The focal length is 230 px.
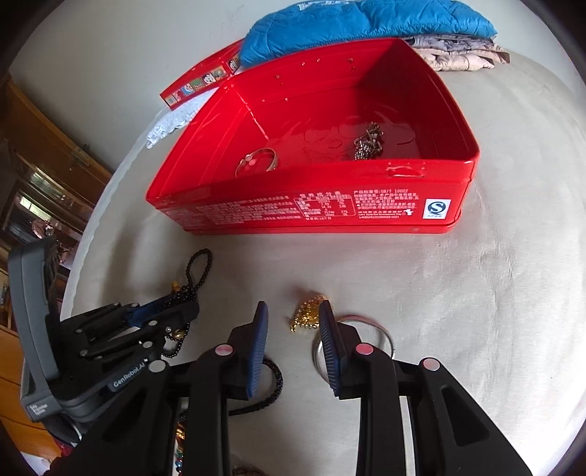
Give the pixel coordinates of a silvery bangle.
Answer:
[258, 161]

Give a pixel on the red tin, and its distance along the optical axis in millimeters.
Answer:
[330,208], 132 millimeters

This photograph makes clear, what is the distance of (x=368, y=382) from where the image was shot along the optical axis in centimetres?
6.2

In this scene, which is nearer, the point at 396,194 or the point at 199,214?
the point at 396,194

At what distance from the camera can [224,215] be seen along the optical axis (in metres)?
0.16

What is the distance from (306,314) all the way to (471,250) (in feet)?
0.39

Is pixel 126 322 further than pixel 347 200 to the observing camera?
Yes

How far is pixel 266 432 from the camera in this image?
11.6cm

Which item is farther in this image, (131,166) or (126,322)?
(131,166)

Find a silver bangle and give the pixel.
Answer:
(385, 330)

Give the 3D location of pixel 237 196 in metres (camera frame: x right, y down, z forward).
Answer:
(-0.035, -0.033, 0.137)

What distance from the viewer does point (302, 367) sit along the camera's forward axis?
0.421 ft

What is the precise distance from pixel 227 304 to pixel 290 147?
0.17 m

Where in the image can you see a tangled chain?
[367,142]

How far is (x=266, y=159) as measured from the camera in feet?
0.73

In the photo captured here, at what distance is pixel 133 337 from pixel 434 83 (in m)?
0.28

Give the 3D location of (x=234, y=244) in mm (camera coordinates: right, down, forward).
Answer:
(-50, -5, 190)

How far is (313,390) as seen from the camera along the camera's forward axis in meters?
0.12

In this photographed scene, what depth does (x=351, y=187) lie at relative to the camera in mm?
110

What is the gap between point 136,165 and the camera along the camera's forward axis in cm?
44.2

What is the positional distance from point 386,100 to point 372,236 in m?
0.18

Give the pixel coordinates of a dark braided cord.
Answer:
(279,381)
